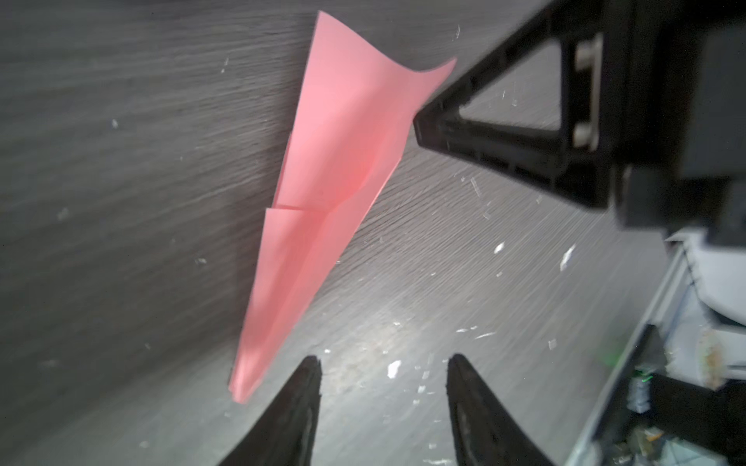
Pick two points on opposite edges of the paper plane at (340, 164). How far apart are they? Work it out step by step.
Physical size ≈ 20.6 cm
Edge pixels: (269, 364), (381, 53)
Size in the image = √((381 - 269)² + (364 - 53)²) = 331 px
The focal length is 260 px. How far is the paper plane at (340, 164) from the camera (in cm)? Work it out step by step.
Depth = focal length × physical size / size in the image = 260 × 20.6 / 331 = 16.2 cm
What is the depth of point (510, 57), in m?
0.09
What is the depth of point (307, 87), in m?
0.17
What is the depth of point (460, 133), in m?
0.12
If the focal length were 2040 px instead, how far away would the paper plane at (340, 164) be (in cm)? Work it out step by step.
Depth = focal length × physical size / size in the image = 2040 × 20.6 / 331 = 127.0 cm
